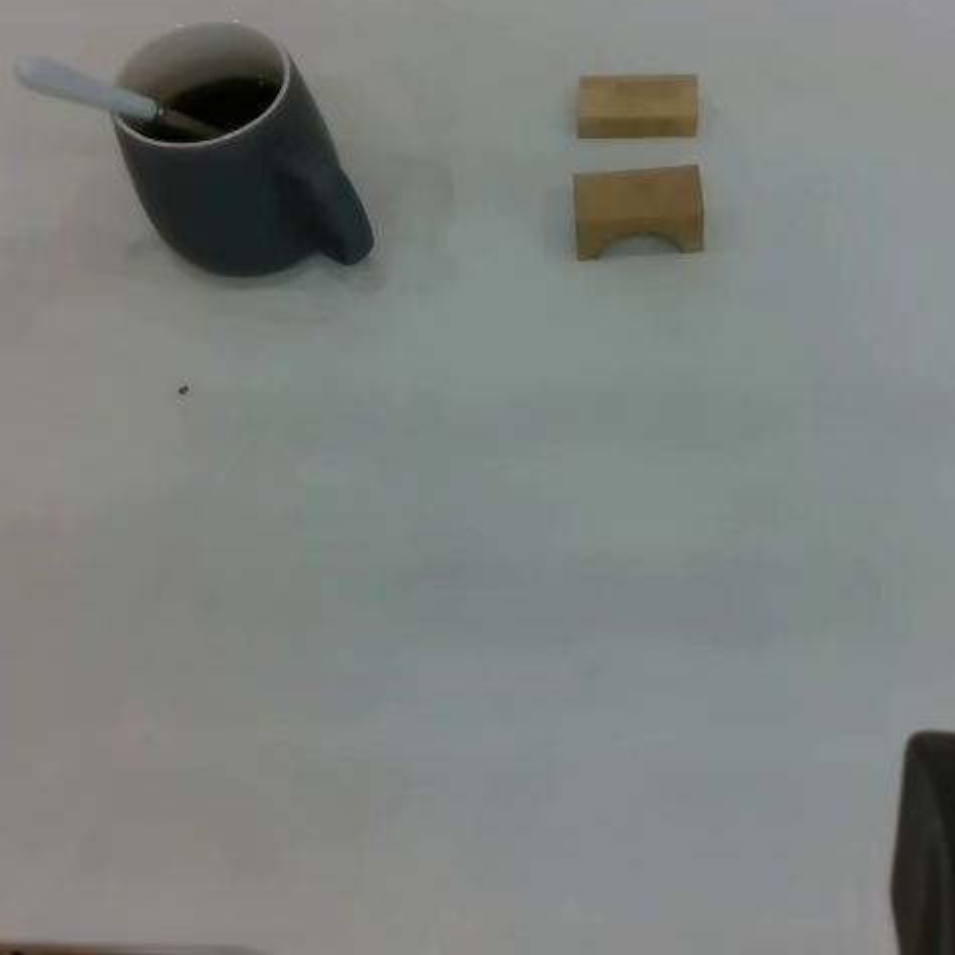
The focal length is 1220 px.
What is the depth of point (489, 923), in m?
0.440
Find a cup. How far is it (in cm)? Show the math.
Location: (220, 181)
Opposite edges: (141, 203), (322, 120)
Span in pixels = sqrt((322 - 141)^2 + (203 - 120)^2) = 199 px
Physical span ≈ 8.8 cm
Depth = focal length * physical span / span in pixels = 1220 * 8.8 / 199 = 53.9 cm
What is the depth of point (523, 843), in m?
0.453
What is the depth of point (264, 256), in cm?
56.3
